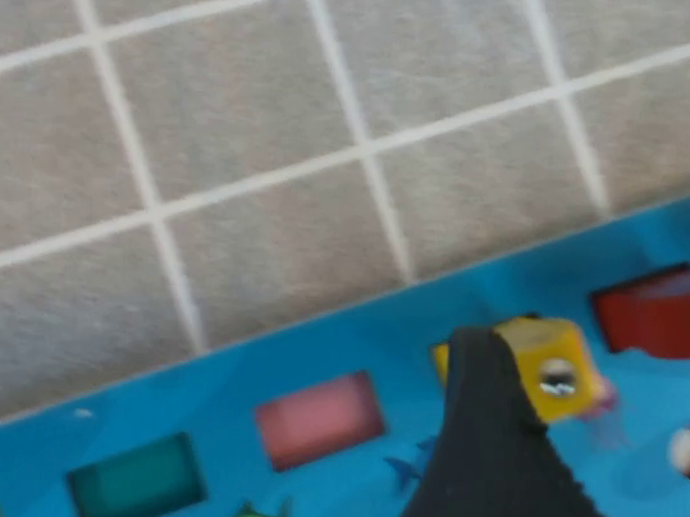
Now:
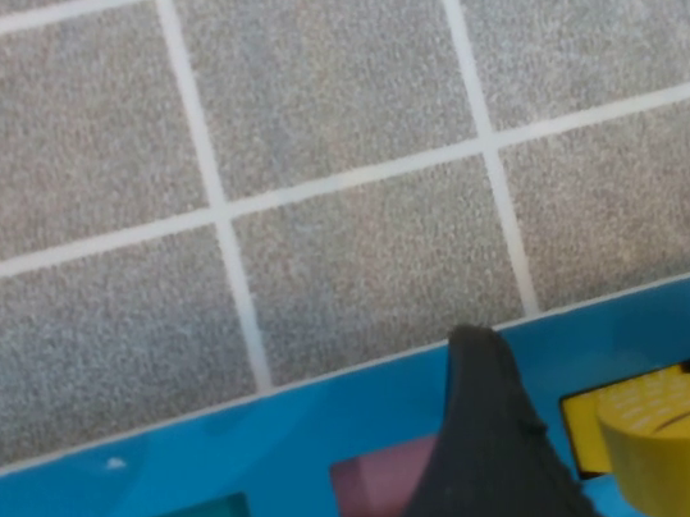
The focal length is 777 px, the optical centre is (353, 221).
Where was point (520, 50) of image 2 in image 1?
[385, 75]
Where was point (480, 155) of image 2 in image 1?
[359, 159]
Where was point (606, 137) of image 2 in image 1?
[458, 141]
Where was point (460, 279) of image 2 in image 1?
[350, 258]
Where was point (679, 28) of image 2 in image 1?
[509, 53]
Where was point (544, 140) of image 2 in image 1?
[409, 145]
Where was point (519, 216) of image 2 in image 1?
[393, 207]
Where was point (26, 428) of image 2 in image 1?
[9, 390]
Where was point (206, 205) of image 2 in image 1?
[143, 208]
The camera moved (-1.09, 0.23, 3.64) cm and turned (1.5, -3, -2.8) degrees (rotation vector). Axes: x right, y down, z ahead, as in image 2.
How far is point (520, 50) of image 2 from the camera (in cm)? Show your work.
In image 1: (385, 75)
Lens distortion: small
Without the rotation = (385, 75) rotated by (-1.5, 3, 2.8) degrees = (432, 98)
Disparity in x = 432 − 520 = -88 px
Pixels from centre = 432 − 353 = 79 px
Depth = (focal length × move right − pixels from centre × move ahead) / disparity = (777 × (-1.09) − 79 × 3.64) / (-88) = (-846.93 − 287.56) / (-88) = -1134.49 / (-88) = 12.9 cm
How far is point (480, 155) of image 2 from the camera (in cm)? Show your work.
In image 1: (359, 159)
Lens distortion: small
Without the rotation = (359, 159) rotated by (-1.5, 3, 2.8) degrees = (402, 181)
Disparity in x = 402 − 480 = -78 px
Pixels from centre = 402 − 353 = 49 px
Depth = (focal length × move right − pixels from centre × move ahead) / disparity = (777 × (-1.09) − 49 × 3.64) / (-78) = (-846.93 − 178.36) / (-78) = -1025.29 / (-78) = 13.1 cm
